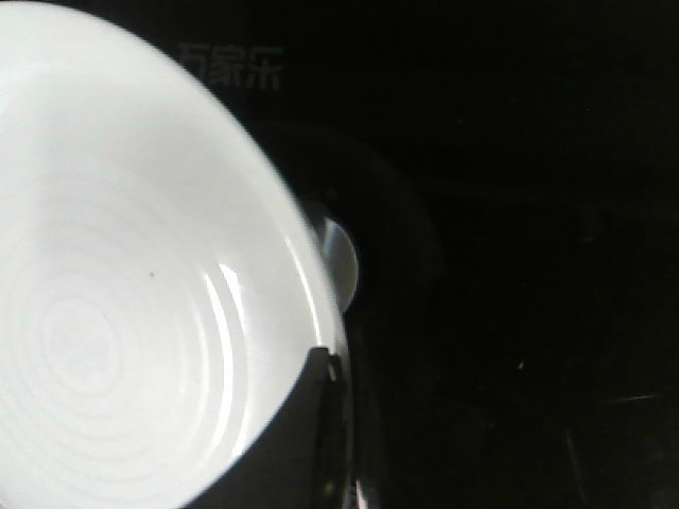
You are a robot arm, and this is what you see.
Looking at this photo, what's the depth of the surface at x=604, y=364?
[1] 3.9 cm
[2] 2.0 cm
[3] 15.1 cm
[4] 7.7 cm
[3] 15.1 cm
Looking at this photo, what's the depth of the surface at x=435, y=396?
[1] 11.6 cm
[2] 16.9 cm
[2] 16.9 cm
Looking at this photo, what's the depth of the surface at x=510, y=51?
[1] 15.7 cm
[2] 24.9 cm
[1] 15.7 cm
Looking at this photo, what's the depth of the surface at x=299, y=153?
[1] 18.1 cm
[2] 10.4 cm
[1] 18.1 cm
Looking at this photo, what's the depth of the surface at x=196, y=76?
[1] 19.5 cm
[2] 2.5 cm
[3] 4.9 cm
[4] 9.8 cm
[1] 19.5 cm
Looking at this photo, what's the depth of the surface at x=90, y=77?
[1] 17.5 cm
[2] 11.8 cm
[2] 11.8 cm
